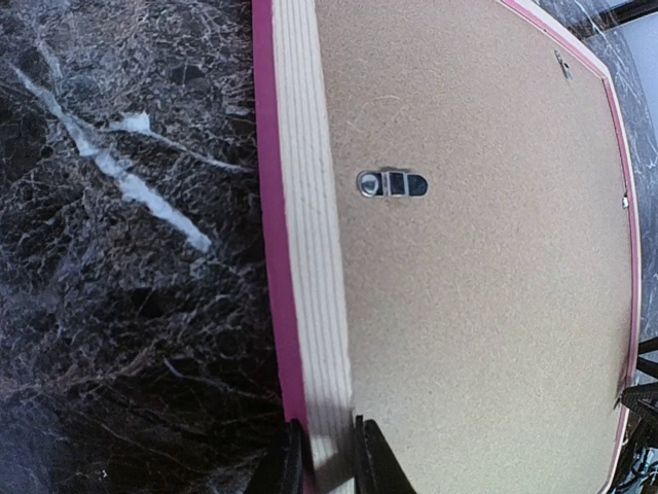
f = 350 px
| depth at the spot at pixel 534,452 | 0.146 m |
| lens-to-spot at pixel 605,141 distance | 0.205 m |
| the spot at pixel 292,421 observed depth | 0.086 m |
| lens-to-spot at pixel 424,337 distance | 0.114 m |
